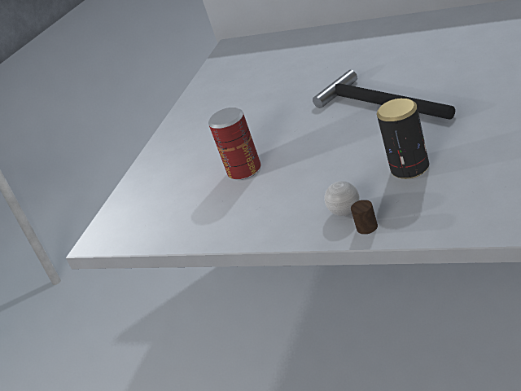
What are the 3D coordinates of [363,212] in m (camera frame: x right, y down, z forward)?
(0.159, 0.026, 1.311)

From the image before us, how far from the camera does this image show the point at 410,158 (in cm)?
139.5

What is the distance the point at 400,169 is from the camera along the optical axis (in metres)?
1.412

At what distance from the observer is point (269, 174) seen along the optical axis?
5.116 ft

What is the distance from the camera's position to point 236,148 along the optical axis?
153.0cm

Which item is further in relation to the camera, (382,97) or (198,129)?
(198,129)

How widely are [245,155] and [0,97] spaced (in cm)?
269.8

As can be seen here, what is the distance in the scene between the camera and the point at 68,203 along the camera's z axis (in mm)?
2944

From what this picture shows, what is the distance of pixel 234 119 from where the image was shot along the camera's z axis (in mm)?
1509

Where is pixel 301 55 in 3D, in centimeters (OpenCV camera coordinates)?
(9.3, -31.7, 193.2)

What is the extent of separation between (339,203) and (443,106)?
318mm

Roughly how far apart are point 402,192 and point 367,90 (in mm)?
328

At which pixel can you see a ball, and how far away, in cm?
(341, 198), 135.4 cm

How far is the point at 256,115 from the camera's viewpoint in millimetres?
1762

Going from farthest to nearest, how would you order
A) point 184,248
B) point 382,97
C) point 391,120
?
point 382,97 → point 184,248 → point 391,120

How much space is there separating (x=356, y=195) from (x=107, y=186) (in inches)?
68.60

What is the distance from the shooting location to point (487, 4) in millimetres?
1871

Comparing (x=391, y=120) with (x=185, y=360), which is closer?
(x=391, y=120)
